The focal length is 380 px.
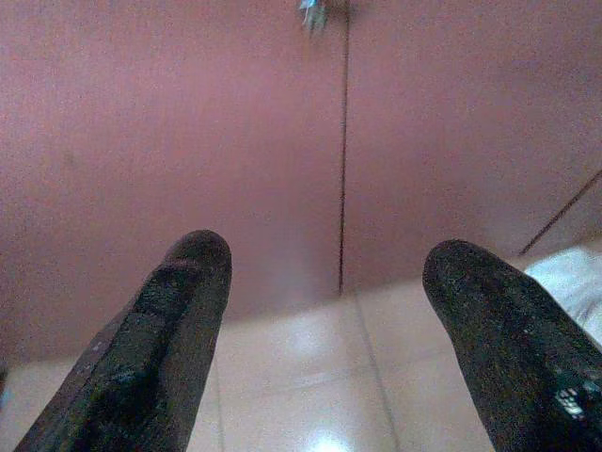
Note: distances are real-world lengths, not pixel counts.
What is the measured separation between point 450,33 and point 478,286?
251 millimetres

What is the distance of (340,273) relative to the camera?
63.5 centimetres

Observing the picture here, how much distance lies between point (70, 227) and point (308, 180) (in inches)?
9.65

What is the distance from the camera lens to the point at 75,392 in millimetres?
56

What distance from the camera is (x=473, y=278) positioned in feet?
0.267

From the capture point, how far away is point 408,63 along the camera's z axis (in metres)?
0.283

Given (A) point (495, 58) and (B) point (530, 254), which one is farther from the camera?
(B) point (530, 254)

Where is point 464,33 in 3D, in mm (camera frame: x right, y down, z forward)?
(117, -137, 269)

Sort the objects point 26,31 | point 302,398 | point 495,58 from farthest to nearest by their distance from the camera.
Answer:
point 302,398 → point 495,58 → point 26,31

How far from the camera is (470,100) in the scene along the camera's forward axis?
327 millimetres

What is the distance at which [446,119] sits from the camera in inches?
13.47

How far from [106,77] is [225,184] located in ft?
0.459

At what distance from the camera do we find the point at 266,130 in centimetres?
31.4

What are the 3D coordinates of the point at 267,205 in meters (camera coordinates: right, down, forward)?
(-0.036, -0.020, 0.408)

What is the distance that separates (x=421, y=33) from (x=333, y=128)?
0.099 metres

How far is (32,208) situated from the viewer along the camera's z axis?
1.131ft

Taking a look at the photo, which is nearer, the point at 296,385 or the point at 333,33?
the point at 333,33
